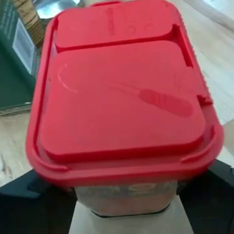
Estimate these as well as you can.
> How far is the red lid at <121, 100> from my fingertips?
2 inches
